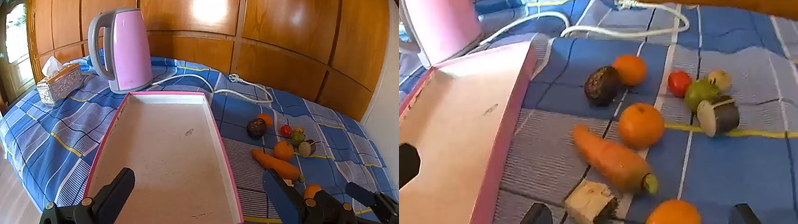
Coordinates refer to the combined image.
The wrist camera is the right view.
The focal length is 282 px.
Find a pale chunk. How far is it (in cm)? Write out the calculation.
Pixel: (590, 204)
Opposite edges: (574, 187), (607, 220)
Size in pixels = √((607 - 574)² + (220 - 187)²) = 47 px
Physical size ≈ 3.1 cm
Depth = focal length · physical size / size in pixels = 282 · 3.1 / 47 = 18.6 cm
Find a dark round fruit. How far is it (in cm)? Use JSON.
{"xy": [602, 84], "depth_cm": 28.1}
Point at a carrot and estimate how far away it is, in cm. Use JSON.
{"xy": [611, 160], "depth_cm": 20.8}
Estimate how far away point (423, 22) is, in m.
0.350
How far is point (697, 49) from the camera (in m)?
0.358
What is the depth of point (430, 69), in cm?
34.4
